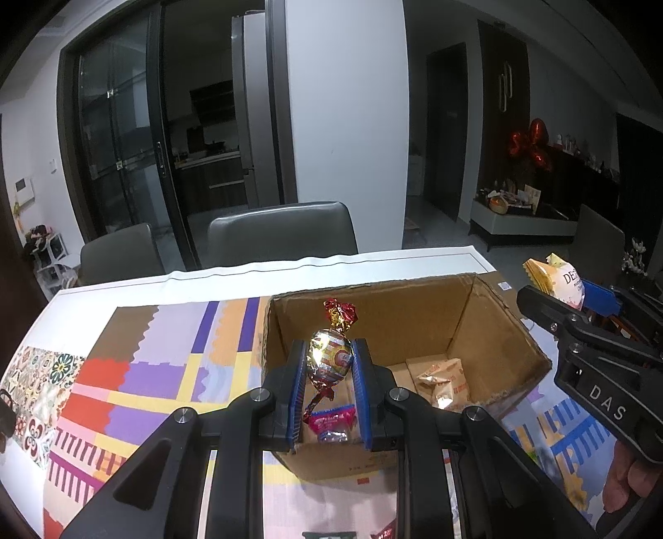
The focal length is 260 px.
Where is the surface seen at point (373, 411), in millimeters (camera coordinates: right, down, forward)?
(14, 41, 73)

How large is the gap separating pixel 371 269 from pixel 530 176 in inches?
102.54

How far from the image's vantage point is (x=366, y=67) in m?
0.897

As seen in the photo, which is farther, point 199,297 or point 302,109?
point 302,109

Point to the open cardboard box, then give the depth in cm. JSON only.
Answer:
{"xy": [493, 332], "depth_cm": 23.3}

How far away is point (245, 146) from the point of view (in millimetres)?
1299

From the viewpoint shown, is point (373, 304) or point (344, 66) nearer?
point (373, 304)

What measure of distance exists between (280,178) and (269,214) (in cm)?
74.7

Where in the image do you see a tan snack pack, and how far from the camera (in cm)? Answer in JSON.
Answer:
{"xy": [443, 379], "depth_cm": 26.9}

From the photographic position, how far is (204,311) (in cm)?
46.5

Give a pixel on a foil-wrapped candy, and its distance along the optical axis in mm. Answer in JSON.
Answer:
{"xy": [330, 359], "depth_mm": 111}

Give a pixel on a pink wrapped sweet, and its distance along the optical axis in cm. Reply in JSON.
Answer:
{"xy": [331, 419], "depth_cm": 25.0}

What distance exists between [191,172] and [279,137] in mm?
2393

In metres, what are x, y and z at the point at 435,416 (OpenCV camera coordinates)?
(0.033, 0.041, 0.065)

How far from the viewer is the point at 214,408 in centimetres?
29.4

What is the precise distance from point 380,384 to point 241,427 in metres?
0.050

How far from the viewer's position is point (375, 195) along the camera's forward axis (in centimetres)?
130.9

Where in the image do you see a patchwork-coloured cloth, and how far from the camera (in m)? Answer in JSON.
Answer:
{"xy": [157, 365], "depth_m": 0.348}

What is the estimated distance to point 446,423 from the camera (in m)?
0.065

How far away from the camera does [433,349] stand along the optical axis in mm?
328

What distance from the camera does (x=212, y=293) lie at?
513 millimetres
